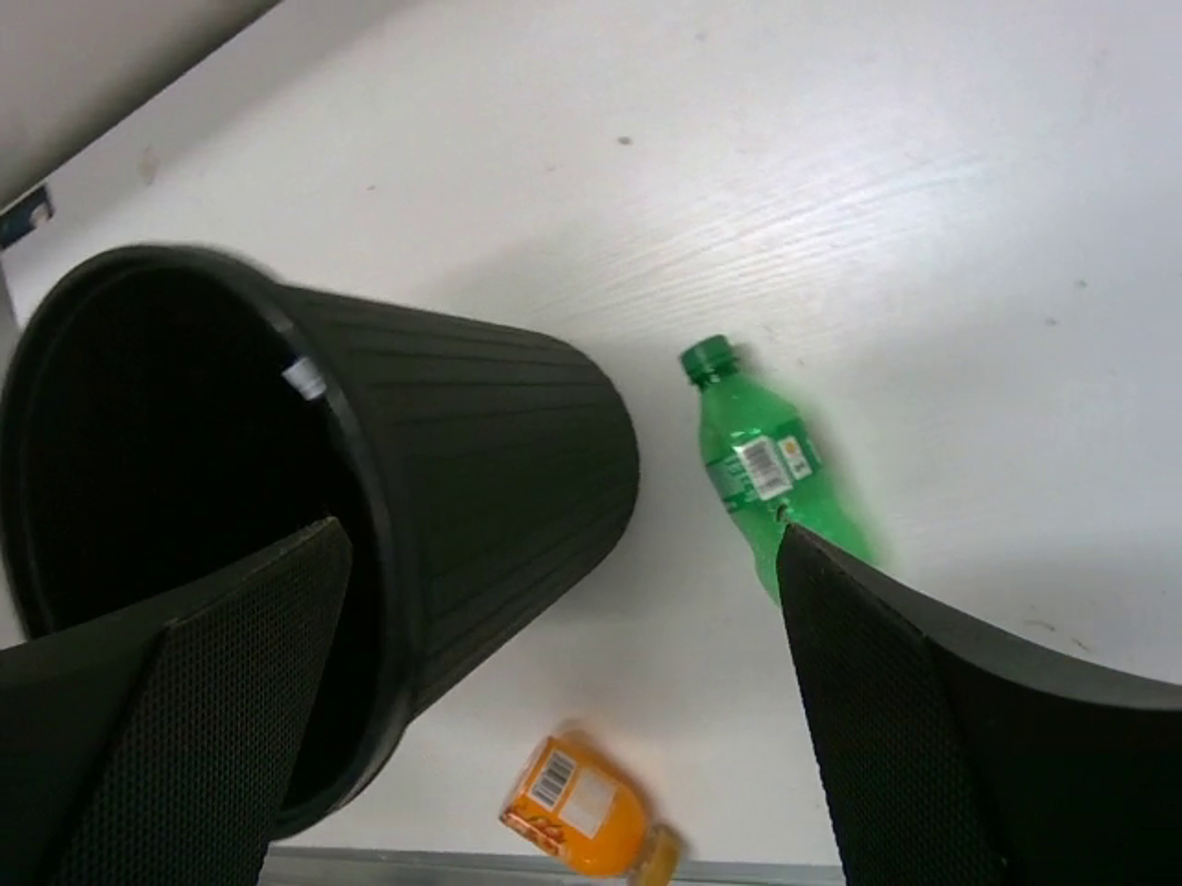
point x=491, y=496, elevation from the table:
8 in
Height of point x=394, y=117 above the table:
0 in
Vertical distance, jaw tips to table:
12 in
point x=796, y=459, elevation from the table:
2 in
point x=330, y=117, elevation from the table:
0 in
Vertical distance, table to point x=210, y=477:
7 in
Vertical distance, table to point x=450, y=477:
9 in
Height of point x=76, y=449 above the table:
9 in
